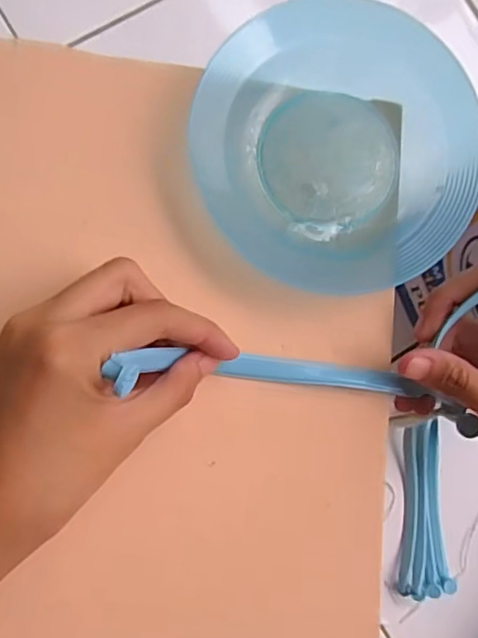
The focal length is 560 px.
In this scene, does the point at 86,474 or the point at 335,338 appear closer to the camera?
the point at 86,474

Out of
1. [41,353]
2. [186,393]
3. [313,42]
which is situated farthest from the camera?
[313,42]

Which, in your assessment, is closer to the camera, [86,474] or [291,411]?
[86,474]

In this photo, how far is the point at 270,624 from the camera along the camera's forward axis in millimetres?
243

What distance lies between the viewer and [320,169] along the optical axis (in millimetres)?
268

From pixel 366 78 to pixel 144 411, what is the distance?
0.183m

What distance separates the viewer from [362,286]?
261mm

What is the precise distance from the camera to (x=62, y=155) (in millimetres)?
260

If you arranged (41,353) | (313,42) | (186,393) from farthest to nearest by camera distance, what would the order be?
(313,42), (186,393), (41,353)

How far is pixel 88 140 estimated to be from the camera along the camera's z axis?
26.0cm

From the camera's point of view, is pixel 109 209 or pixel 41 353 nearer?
pixel 41 353

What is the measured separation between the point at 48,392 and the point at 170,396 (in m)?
0.053

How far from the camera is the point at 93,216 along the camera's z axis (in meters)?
0.261

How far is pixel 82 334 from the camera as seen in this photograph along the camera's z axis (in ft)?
0.628

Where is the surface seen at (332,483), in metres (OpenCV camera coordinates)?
(0.042, 0.075, 0.256)

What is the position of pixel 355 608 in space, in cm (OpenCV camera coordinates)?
(5.1, 12.7, 24.8)

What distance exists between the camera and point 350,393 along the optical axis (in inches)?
10.34

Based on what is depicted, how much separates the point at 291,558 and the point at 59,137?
8.56 inches

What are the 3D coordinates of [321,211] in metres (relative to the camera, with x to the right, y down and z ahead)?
(0.039, -0.051, 0.266)

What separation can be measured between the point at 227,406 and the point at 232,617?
91mm

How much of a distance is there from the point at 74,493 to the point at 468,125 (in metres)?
0.227

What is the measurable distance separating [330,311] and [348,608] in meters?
0.131

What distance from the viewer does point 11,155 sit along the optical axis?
256 millimetres
